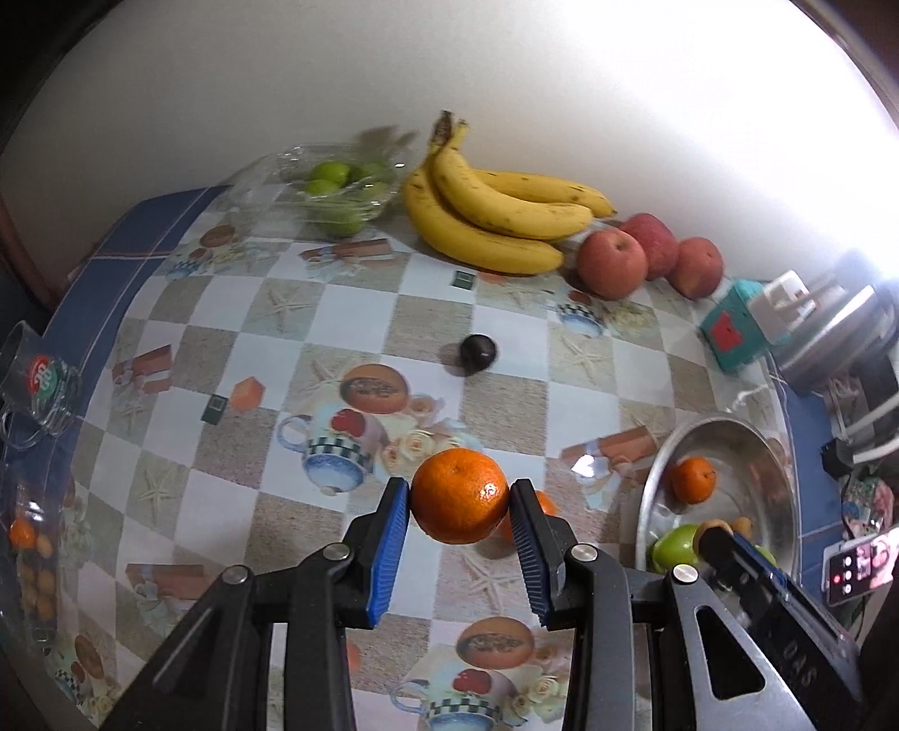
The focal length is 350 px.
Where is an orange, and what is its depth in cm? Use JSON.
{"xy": [460, 491], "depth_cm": 11.2}
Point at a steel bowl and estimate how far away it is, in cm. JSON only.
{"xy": [741, 488], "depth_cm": 25.2}
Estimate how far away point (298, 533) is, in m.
0.203
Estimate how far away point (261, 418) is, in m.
0.233
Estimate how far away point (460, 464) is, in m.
0.117
